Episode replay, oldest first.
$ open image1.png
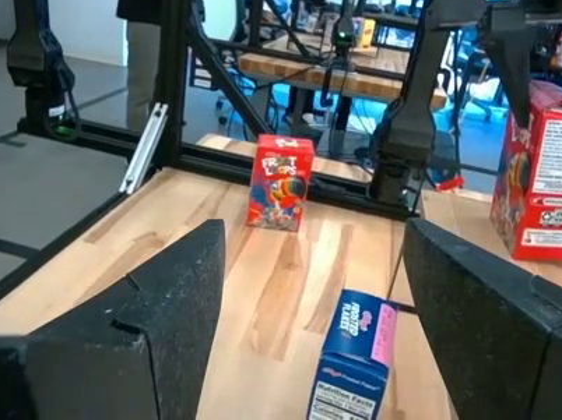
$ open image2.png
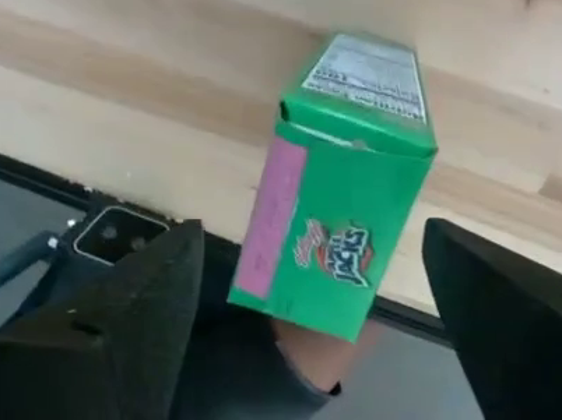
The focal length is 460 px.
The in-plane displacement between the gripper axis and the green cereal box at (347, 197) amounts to 0.008 metres right and 0.004 metres up.
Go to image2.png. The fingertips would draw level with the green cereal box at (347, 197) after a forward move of 0.020 metres.
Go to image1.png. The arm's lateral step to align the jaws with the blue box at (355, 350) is 0.035 metres right.
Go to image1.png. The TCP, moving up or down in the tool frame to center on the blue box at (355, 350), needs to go 0.149 metres down.
